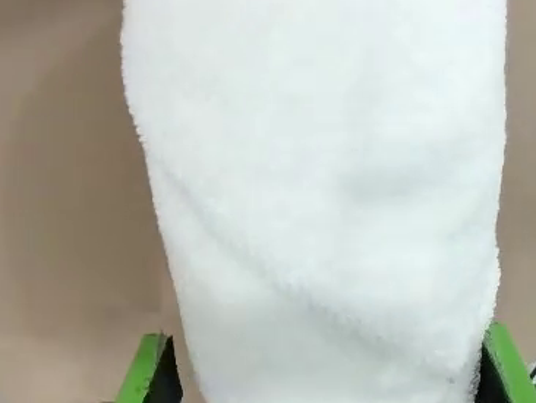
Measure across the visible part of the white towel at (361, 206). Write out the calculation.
Actual size ~ 7.8 cm
Opposite edges: (155, 206), (497, 206)
Size in the image = 497 - 155 = 342 px
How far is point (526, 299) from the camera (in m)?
0.25
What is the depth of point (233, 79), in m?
0.09
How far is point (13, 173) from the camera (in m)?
0.14
